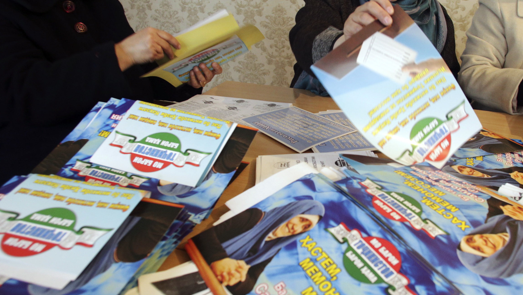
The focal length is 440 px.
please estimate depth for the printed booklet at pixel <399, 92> Along the camera's viewing axis, the printed booklet at pixel <399, 92> is 23.7 in out.
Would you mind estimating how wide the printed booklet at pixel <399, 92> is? The breadth of the printed booklet at pixel <399, 92> is about 8.3 in.
